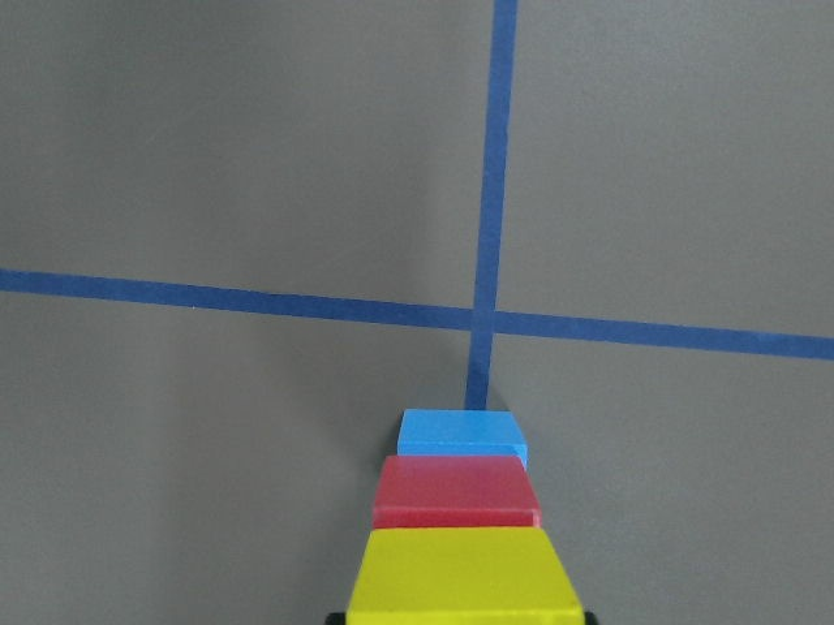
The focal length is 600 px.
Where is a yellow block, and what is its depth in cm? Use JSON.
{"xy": [438, 576], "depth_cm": 15.3}
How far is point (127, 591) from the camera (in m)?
0.294
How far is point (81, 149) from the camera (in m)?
0.271
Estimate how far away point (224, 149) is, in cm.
26.9
